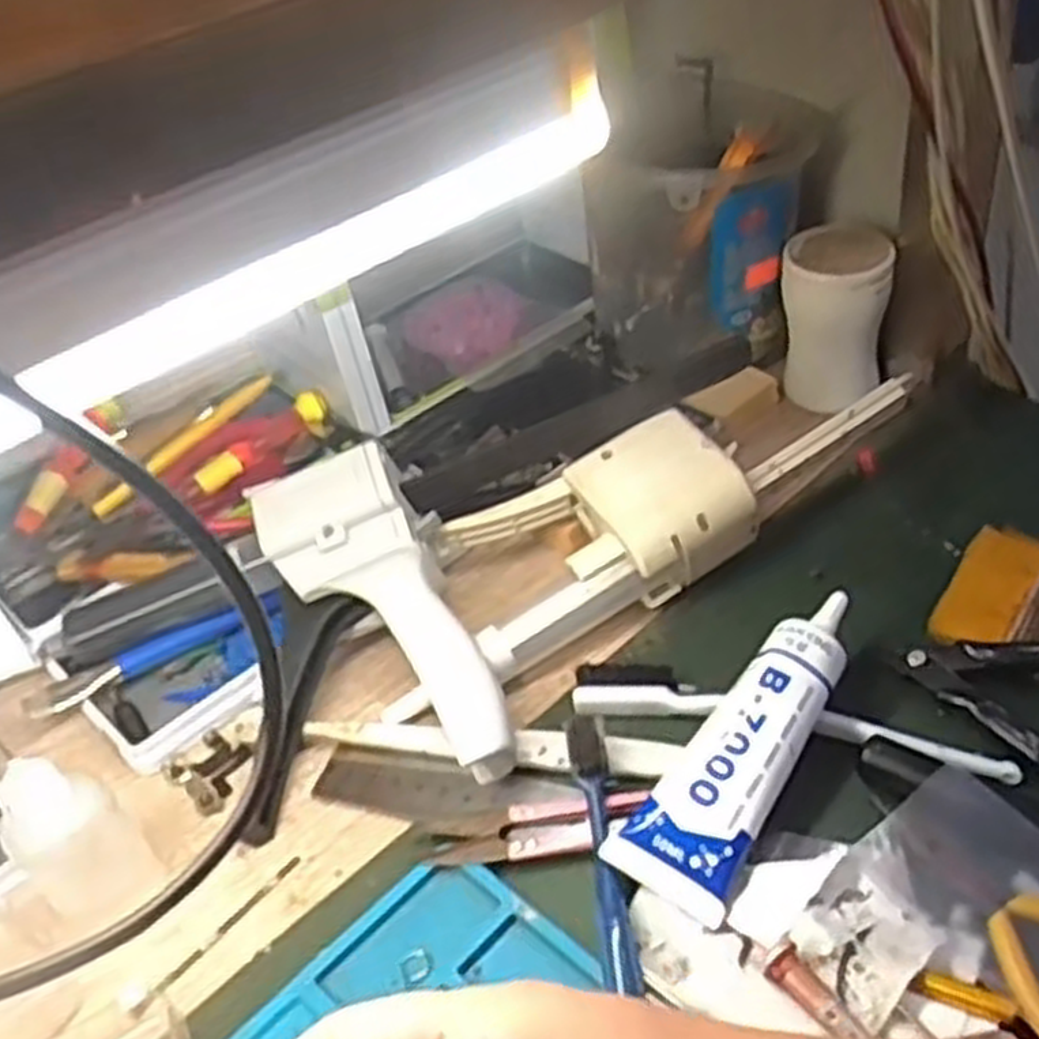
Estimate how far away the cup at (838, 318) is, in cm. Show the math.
Opposite edges: (843, 221), (830, 415)
Real span parallel to the image plane ≈ 9.9 cm
Apparent span = √((843 − 830)² + (415 − 221)²) = 194 px
Focal length ≈ 1080 px
Distance from the camera = focal length × real span ÷ apparent span = 1080 × 9.9 ÷ 194 = 55.1 cm
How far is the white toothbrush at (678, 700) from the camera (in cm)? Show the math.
Opposite edges: (572, 694), (1021, 770)
Real span parallel to the image plane ≈ 17.6 cm
Apparent span = √((1021 − 572)² + (770 − 694)²) = 455 px
Distance from the camera = focal length × real span ÷ apparent span = 1080 × 17.6 ÷ 455 = 41.8 cm
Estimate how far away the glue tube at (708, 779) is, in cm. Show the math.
Opposite edges: (845, 592), (656, 893)
Real span parallel to the image plane ≈ 13.1 cm
Apparent span = √((845 − 656)² + (893 − 592)²) = 355 px
Distance from the camera = focal length × real span ÷ apparent span = 1080 × 13.1 ÷ 355 = 39.9 cm
